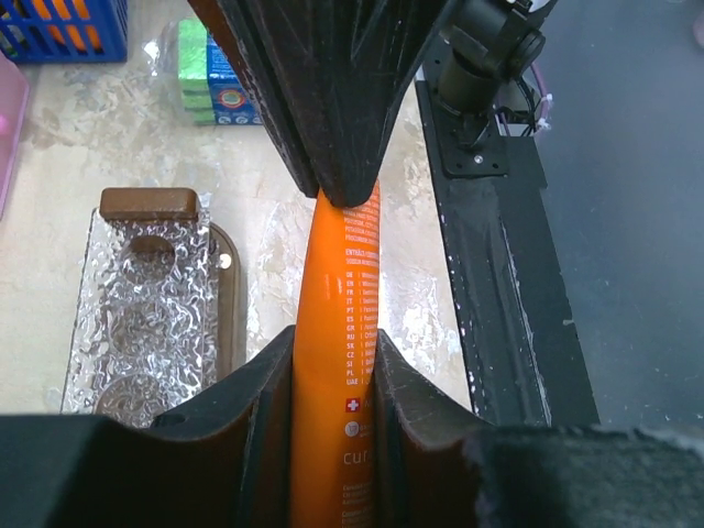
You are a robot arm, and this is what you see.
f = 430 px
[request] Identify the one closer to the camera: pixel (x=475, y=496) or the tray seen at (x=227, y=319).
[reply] pixel (x=475, y=496)
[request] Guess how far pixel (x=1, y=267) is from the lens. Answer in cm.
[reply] ~35.0cm
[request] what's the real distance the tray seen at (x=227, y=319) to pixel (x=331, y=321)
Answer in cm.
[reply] ~24.8cm
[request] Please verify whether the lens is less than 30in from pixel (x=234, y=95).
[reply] yes
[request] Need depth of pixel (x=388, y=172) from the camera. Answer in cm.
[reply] ~44.1cm
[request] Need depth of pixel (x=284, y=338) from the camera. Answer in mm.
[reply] ~128mm
